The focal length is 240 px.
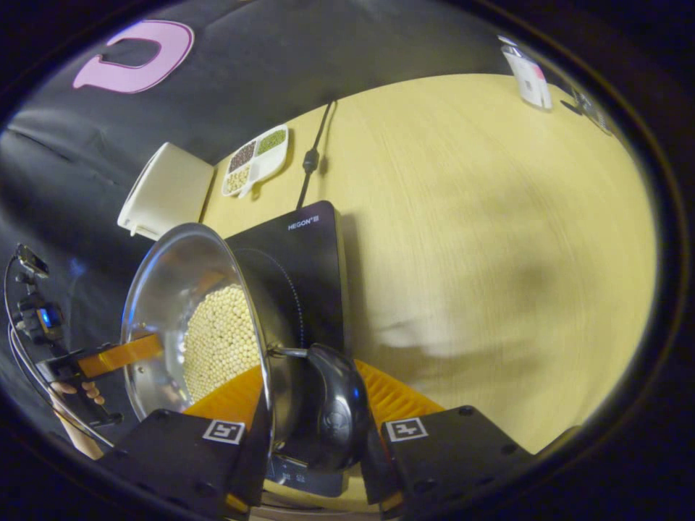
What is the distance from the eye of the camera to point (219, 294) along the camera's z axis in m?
0.220

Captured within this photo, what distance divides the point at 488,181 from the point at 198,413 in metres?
0.277

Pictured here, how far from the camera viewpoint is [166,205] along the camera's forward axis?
0.337m

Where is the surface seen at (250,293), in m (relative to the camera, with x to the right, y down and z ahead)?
(-0.050, 0.019, 0.111)

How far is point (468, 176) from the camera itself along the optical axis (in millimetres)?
191

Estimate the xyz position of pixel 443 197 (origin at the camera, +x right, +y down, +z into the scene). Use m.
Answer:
(0.091, -0.066, 0.196)

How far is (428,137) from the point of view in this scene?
0.226m

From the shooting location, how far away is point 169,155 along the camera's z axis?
340 millimetres

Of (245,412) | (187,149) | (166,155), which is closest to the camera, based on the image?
(245,412)

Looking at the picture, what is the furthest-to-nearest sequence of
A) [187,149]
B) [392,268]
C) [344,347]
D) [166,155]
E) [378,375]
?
[187,149] > [166,155] > [392,268] > [344,347] > [378,375]

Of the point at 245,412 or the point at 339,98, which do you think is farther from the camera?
the point at 339,98

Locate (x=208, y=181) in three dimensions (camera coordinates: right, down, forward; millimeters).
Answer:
(-309, -210, 434)

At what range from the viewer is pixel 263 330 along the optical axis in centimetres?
10.3

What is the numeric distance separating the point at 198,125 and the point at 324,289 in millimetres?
503

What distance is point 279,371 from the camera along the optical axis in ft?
0.326

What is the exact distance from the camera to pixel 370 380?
4.35 inches

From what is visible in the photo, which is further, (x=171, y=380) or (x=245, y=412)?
(x=171, y=380)

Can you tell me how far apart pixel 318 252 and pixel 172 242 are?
0.498ft

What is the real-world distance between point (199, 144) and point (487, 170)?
0.571 m

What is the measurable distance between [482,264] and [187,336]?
33.0 centimetres

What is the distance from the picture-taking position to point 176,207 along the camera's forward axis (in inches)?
14.05

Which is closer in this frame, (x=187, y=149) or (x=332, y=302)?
(x=332, y=302)

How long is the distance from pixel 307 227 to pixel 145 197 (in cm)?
35.7
